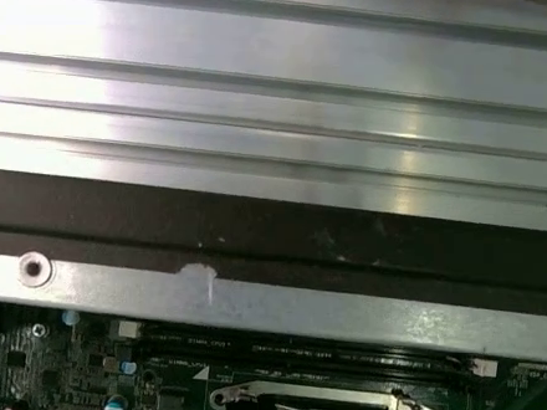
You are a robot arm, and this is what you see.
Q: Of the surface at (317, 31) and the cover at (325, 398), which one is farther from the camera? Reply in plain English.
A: Between the cover at (325, 398) and the surface at (317, 31), the one lying at greater depth is the surface at (317, 31).
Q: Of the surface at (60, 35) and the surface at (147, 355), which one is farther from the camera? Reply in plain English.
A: Between the surface at (147, 355) and the surface at (60, 35), the one lying at greater depth is the surface at (60, 35).
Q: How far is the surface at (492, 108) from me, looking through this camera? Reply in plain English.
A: Seen from the camera, the surface at (492, 108) lies at a depth of 265 mm.
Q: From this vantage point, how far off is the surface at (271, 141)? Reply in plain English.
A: In this image, the depth of the surface at (271, 141) is roughly 252 mm.
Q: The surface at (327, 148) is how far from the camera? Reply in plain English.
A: The z-distance from the camera to the surface at (327, 148) is 255 mm.
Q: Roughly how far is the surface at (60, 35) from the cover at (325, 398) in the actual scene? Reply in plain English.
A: The distance of the surface at (60, 35) from the cover at (325, 398) is about 214 mm.
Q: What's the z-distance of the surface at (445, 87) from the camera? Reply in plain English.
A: The z-distance from the camera to the surface at (445, 87) is 262 mm.
